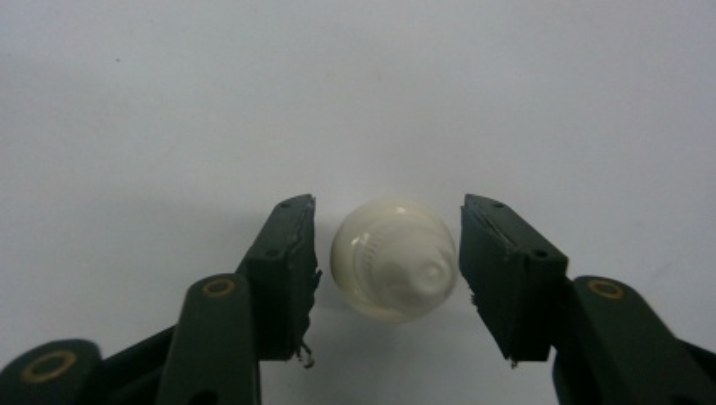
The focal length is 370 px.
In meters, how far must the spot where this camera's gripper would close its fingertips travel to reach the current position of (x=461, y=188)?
0.043

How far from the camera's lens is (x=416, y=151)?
0.460 feet

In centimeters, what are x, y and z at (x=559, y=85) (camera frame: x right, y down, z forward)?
(8.0, -4.6, 14.5)

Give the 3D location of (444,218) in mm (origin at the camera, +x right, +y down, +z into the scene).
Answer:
(33, 6, 139)

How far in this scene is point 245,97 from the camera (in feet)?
0.458

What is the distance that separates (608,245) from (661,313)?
32 mm

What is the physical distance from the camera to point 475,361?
0.135 metres

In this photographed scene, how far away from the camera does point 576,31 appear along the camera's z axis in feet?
0.482

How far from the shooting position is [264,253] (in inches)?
2.87

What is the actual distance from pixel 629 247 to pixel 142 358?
6.39 inches

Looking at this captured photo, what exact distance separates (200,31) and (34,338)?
127 mm

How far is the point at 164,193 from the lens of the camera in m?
0.135

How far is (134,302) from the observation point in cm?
13.1

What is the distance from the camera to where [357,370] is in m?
0.133

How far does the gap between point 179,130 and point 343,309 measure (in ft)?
0.297

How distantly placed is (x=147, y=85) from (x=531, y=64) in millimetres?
149

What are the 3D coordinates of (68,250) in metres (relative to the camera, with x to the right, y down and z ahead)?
(-0.105, 0.018, 0.132)

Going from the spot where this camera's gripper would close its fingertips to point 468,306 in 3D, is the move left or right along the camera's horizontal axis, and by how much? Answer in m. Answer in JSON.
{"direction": "right", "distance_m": 0.033}

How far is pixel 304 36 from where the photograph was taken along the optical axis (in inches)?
5.61

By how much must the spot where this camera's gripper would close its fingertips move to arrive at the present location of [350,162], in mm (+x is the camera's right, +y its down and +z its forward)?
(-11, -21, 27)

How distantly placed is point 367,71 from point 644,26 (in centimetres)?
11.5

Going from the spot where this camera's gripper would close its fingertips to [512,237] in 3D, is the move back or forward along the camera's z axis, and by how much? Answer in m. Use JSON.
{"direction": "back", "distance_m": 0.034}
